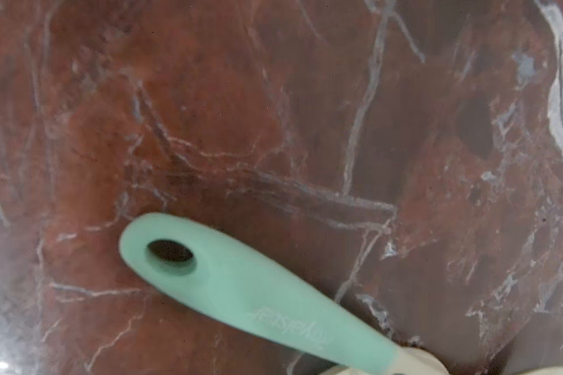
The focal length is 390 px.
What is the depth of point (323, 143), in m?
0.11
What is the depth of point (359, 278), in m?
0.14
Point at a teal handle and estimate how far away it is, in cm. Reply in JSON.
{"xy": [236, 286], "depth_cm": 10.7}
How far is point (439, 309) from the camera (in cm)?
17.3
